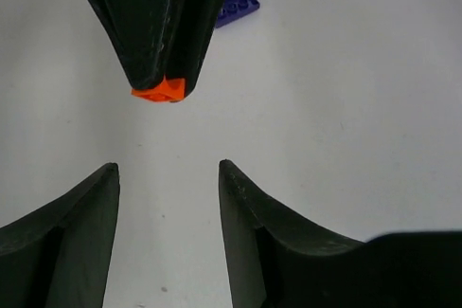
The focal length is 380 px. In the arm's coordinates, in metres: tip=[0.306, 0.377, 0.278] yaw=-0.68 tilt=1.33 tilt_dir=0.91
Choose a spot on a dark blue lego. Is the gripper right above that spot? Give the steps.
Dark blue lego: at (238, 7)
Spot straight below the gripper: (201, 250)
Offset right in the image: about 0.057 m
Offset up in the image: about 0.292 m
Image right, in the arm's axes = (cos(yaw), sin(yaw)) = (cos(-0.68), sin(-0.68)) = (0.778, -0.629)
Image up, in the arm's axes = (-sin(yaw), cos(yaw)) = (0.629, 0.778)
Move = offset right * image right + offset up * image up = 0.057 * (0.778, -0.629) + 0.292 * (0.629, 0.778) = (0.228, 0.191) m
Target = tip + move = (0.306, 0.377) + (0.228, 0.191) = (0.534, 0.568) m
Length of the move = sqrt(0.228^2 + 0.191^2) = 0.297 m
Lined up (within 0.02 m)? 0.297 >= 0.02, so no
